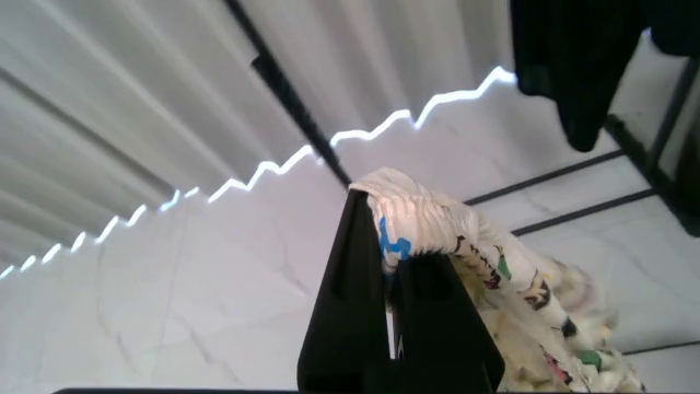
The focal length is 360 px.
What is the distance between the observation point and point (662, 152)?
87.5cm

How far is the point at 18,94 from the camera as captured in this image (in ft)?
3.725

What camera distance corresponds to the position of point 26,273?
1777 mm

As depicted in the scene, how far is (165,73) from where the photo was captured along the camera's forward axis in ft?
3.834

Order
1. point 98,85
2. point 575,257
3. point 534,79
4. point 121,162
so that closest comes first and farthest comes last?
point 534,79, point 575,257, point 98,85, point 121,162

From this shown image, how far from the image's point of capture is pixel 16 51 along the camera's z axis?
1032mm

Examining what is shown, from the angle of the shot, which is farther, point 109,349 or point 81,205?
point 81,205

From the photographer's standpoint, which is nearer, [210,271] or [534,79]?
[534,79]

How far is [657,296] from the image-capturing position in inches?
31.26

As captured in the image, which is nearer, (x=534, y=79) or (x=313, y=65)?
(x=534, y=79)

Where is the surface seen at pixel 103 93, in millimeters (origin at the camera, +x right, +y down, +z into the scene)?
(-816, -358, 1181)

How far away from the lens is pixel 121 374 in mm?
1227

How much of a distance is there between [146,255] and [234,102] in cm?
77.8

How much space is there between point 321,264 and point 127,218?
1087 mm

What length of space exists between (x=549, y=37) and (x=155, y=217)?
64.12 inches

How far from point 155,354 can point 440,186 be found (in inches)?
44.42

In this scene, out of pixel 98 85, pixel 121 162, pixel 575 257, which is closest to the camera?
pixel 575 257

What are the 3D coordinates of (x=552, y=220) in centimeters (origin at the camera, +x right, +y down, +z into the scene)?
(56.6, 5.6, 97.0)

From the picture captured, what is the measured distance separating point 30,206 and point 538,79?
1.964 meters

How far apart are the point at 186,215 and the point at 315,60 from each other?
868mm

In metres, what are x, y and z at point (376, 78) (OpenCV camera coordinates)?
(0.111, -0.450, 1.311)

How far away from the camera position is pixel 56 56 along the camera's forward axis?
1.059 m

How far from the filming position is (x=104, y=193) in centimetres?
155.3
